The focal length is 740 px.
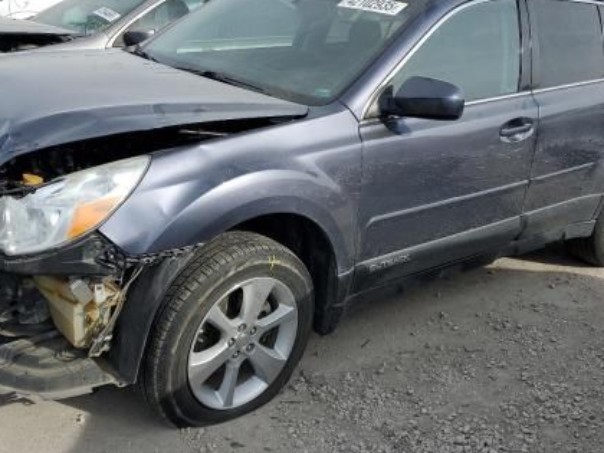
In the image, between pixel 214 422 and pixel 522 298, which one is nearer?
pixel 214 422

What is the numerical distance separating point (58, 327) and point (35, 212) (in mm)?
469

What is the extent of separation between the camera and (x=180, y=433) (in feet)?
9.55

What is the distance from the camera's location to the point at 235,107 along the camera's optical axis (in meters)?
2.86

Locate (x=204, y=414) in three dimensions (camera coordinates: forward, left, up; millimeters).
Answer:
(2904, 379, -732)

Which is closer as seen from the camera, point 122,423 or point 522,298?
point 122,423

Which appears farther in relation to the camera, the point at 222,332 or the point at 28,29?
the point at 28,29

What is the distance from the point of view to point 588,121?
4155 millimetres

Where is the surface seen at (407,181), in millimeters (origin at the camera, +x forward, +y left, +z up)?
(3280, -466, 198)

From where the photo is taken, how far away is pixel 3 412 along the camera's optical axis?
293 cm

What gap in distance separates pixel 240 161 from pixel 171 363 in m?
0.78

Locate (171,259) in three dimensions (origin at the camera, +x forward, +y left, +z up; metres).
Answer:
(2.61, 0.46, -0.12)

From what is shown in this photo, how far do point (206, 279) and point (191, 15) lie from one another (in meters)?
2.14

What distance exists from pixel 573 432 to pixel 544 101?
5.46ft

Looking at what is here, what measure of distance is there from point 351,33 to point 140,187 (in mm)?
1453

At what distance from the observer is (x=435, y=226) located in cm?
352

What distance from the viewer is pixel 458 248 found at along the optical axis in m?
3.70

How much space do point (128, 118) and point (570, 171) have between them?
2.63 m

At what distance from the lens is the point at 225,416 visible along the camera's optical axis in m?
2.97

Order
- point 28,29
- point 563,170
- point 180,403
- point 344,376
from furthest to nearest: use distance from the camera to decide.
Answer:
point 28,29
point 563,170
point 344,376
point 180,403

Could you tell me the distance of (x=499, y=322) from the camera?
410 centimetres

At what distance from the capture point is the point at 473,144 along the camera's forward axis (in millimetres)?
3522

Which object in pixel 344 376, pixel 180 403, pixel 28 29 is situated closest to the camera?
pixel 180 403
